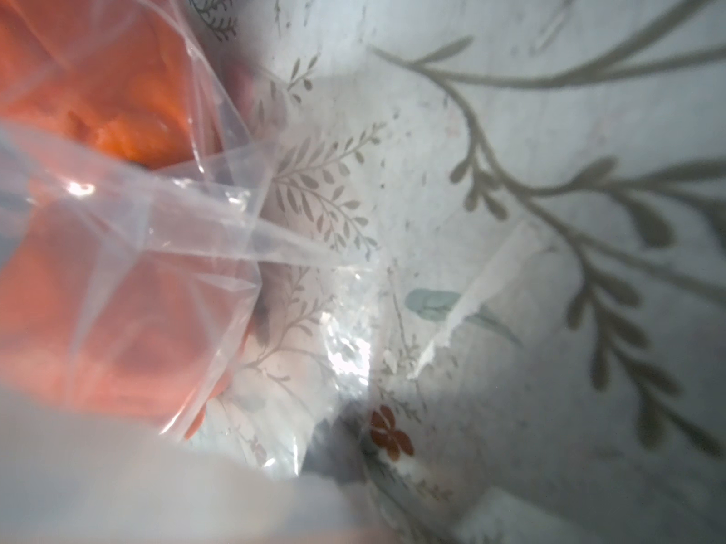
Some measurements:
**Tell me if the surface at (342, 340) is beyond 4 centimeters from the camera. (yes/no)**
Yes

